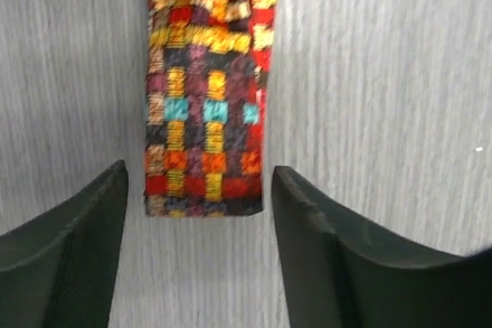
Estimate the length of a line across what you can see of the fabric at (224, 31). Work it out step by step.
Physical span ≈ 4.1 cm
Edge pixels: (149, 27), (272, 35)
Span in the image = √((272 - 149)² + (35 - 27)²) = 123 px
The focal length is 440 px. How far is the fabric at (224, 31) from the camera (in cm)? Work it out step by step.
Distance from the camera = focal length · physical span / span in the image = 440 · 4.1 / 123 = 14.7 cm
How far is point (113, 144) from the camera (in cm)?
16.6
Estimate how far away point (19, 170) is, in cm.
16.6
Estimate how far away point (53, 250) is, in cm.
7.8
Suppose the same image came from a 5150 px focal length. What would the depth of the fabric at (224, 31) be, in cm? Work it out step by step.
Distance from the camera = focal length · physical span / span in the image = 5150 · 4.1 / 123 = 171.7 cm
